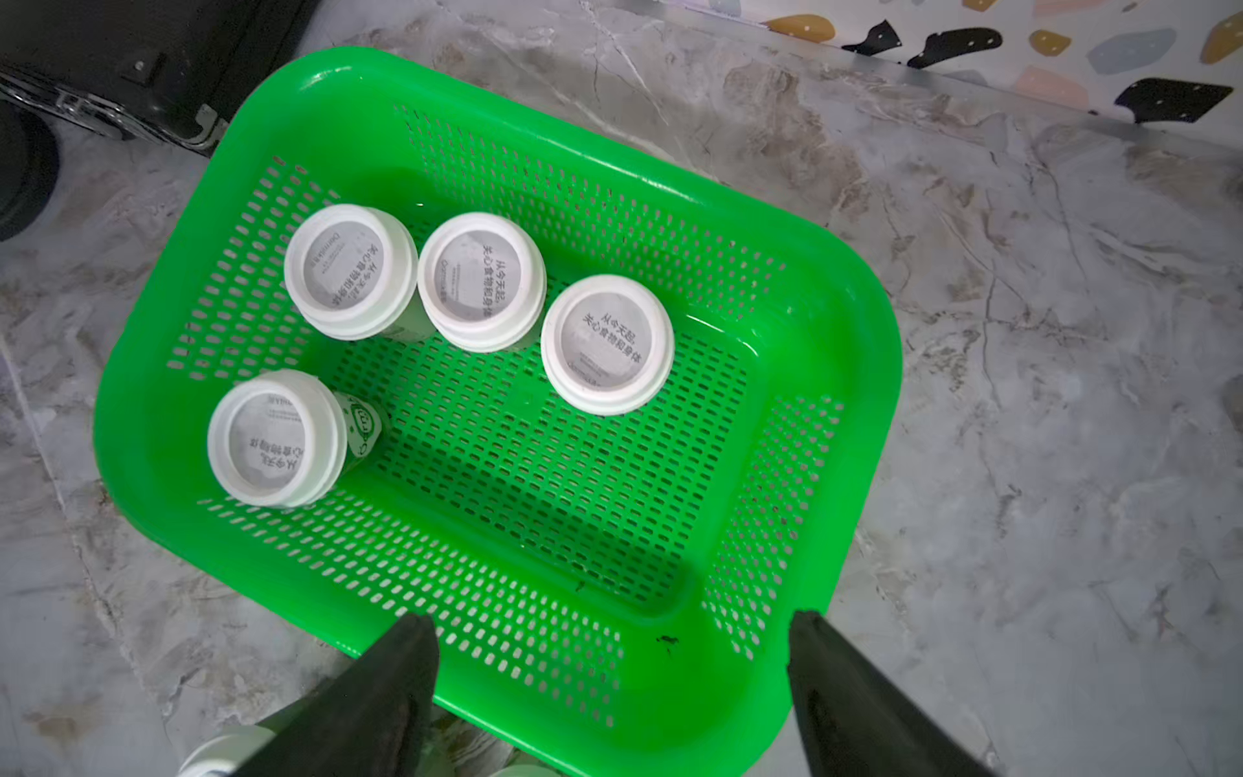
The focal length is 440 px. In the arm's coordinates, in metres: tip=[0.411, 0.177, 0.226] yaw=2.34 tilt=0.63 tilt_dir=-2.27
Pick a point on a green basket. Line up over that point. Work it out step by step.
Green basket: pixel (610, 554)
Spot straight below the gripper: (636, 520)
Gap right in the image: about -0.017 m
Gap up in the image: about -0.021 m
Image right, in the arm's axes = (cos(yaw), sin(yaw)) = (cos(2.34), sin(2.34)) = (-0.696, 0.718)
Image up, in the arm's axes = (-sin(yaw), cos(yaw)) = (-0.718, -0.696)
Move = gap right * image right + gap up * image up = -0.017 * (-0.696, 0.718) + (-0.021) * (-0.718, -0.696) = (0.027, 0.002) m
New position = tip + move = (0.411, 0.177) + (0.027, 0.002) = (0.438, 0.179) m
Length of the move = sqrt(0.027^2 + 0.002^2) = 0.027 m
Lined up to begin with (within 0.02 m)? 0.027 >= 0.02, so no
